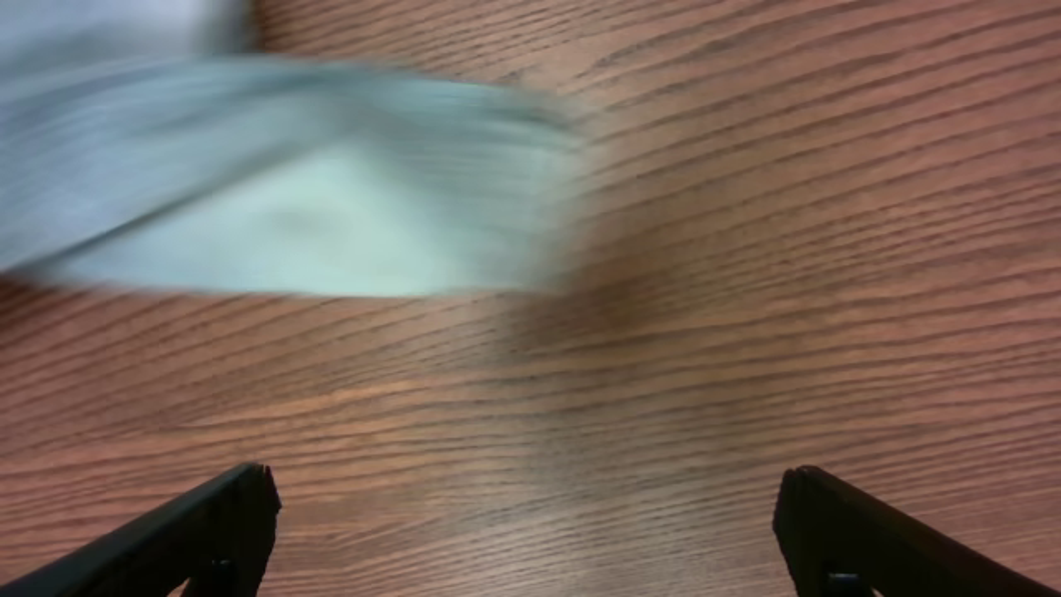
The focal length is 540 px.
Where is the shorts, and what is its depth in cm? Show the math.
Location: (284, 189)
Edge pixels: (287, 292), (293, 60)
Span in pixels = sqrt((293 - 287)^2 + (292 - 60)^2) = 232 px
True span: about 10.3 cm
Distance from the camera = focal length * true span / span in pixels = 540 * 10.3 / 232 = 24.0 cm
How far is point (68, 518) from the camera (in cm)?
28.5
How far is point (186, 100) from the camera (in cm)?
24.0
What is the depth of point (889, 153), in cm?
21.9
